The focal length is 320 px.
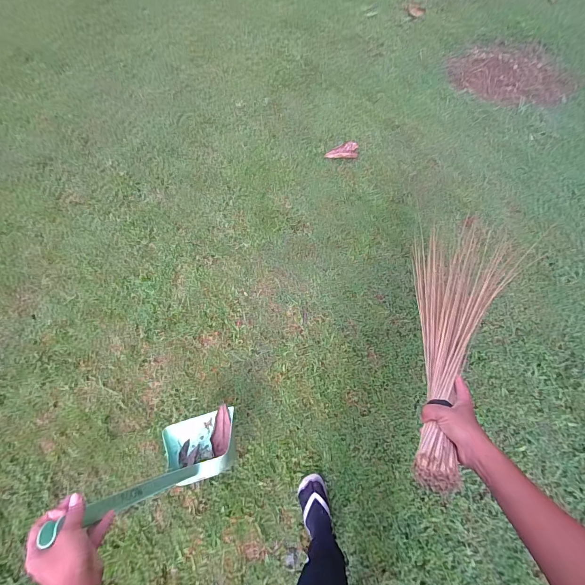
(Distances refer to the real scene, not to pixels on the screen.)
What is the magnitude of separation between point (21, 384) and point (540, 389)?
6.203 ft

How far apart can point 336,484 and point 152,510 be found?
0.61 m

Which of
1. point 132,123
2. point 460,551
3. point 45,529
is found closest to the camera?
point 45,529

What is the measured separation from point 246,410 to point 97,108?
6.914ft

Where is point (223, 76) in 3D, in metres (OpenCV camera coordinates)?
(-0.459, -1.436, 2.132)

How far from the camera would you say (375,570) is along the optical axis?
933 millimetres

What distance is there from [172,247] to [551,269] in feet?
5.37

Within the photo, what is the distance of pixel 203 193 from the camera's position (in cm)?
166.9

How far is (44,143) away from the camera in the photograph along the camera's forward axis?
1.91 metres

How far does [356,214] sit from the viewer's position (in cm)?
151.4

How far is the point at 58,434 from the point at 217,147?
5.054 ft

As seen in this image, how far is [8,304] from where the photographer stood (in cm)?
139.1

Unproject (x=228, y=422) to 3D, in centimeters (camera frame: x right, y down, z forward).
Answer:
(-20.1, 41.0, 100.9)

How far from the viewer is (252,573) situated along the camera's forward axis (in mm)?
964

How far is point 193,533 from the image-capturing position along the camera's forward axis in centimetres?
102.0

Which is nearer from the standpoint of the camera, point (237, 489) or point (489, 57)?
point (237, 489)

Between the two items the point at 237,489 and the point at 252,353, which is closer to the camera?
the point at 237,489

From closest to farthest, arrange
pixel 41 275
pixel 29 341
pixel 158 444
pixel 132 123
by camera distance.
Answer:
pixel 158 444, pixel 29 341, pixel 41 275, pixel 132 123

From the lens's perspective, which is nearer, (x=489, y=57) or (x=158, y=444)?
(x=158, y=444)

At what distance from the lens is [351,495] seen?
1020mm

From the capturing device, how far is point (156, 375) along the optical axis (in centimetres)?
126.0

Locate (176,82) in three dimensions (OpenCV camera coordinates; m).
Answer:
(-0.768, -1.388, 2.122)

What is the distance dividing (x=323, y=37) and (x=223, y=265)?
200.3 centimetres
